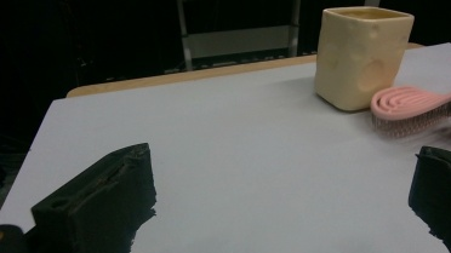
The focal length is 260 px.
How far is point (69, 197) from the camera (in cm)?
5.9
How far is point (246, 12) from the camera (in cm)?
166.4
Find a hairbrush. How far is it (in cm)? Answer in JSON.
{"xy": [409, 108], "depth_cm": 28.2}
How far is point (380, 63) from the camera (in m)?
0.300
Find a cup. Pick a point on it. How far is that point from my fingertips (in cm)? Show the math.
Where the fingertips would meet: pixel (279, 162), depth: about 11.4 cm
Cup: pixel (365, 33), depth: about 27.6 cm
Forward = object depth - fingertip depth = 27.6 - 11.4 = 16.2 cm
Right of the fingertips: about 10.4 cm
Down from the fingertips: about -12.6 cm
Straight-line distance = sqrt(forward^2 + right^2 + down^2) = sqrt(16.2^2 + 10.4^2 + (-12.6)^2) = 23.0 cm
